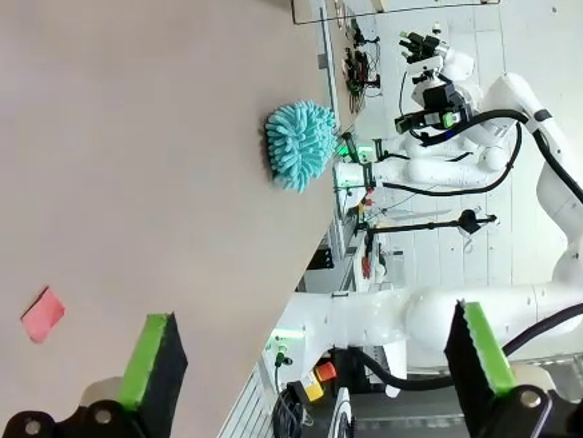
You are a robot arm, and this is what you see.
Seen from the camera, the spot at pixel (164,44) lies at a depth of 361 millimetres.
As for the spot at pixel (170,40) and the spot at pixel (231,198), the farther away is the spot at pixel (231,198).
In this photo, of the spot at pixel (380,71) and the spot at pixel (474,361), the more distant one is the spot at pixel (380,71).
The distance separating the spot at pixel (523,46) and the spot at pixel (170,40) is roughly 3490 millimetres.
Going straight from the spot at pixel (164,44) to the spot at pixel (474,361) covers 337 millimetres.
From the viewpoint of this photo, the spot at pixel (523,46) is 3132 millimetres away.
